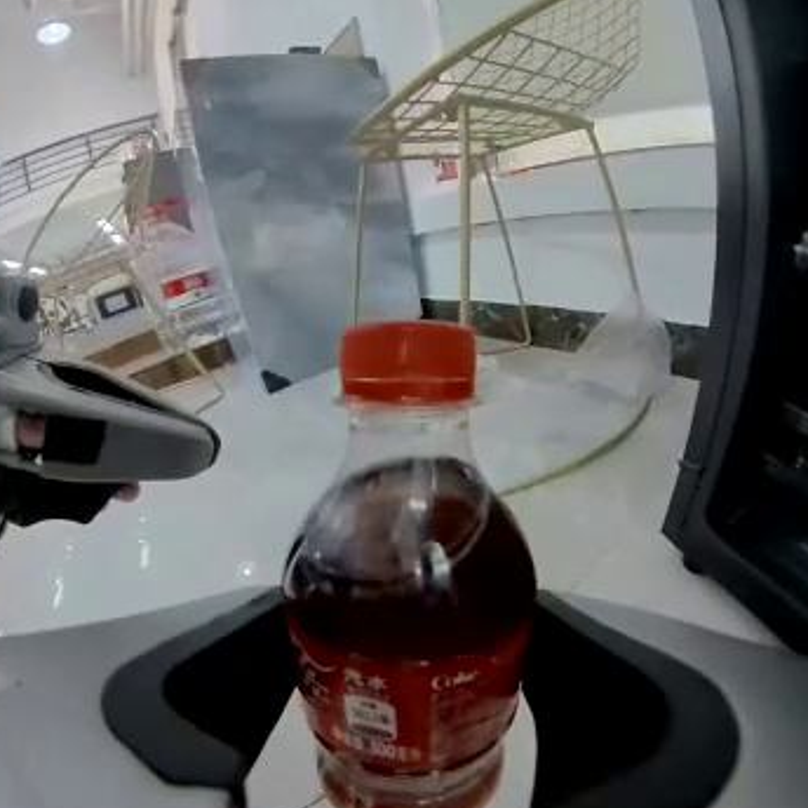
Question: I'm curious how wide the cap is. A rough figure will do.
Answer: 0.02 m.

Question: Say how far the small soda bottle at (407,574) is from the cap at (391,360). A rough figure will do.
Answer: 0.05 m.

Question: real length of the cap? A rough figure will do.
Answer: 0.03 m.

